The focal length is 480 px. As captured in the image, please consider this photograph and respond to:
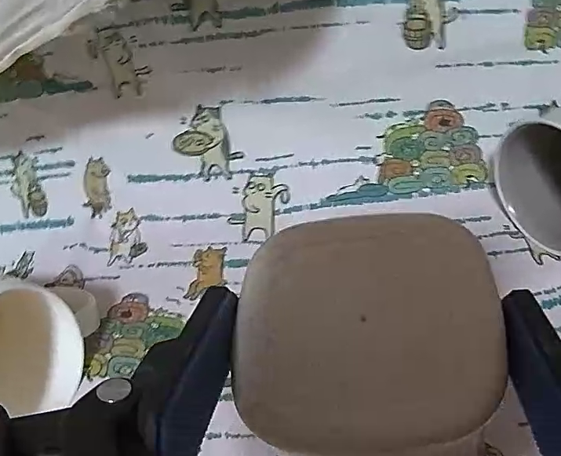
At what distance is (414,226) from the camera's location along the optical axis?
11.1 centimetres

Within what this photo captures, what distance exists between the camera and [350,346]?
96 mm

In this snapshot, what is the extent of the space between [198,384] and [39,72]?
0.287m

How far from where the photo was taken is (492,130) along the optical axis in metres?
0.300

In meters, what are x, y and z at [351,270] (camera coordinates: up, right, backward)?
(-0.010, 0.016, -0.108)

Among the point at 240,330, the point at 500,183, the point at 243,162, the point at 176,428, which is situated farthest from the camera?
the point at 243,162

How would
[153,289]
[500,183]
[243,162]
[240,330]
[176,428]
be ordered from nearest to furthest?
[176,428] < [240,330] < [500,183] < [153,289] < [243,162]

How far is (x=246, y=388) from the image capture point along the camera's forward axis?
0.322ft

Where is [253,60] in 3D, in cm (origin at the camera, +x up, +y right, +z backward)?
(10.1, -1.9, -28.2)

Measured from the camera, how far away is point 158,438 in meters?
0.075

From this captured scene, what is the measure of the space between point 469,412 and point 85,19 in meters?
0.199

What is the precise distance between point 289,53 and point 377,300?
0.214 meters

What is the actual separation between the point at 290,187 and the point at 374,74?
3.68 inches

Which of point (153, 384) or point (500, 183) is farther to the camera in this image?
point (500, 183)

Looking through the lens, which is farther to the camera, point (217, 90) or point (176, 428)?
point (217, 90)

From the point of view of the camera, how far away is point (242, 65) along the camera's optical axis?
0.285m

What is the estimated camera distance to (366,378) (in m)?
0.093

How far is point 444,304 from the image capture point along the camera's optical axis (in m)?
0.098

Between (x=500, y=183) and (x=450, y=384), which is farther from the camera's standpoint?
(x=500, y=183)

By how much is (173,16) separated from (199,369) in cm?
23.6

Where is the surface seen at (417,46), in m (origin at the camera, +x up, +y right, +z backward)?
(0.109, 0.081, -0.268)

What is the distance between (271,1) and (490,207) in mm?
188

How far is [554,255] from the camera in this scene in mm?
248
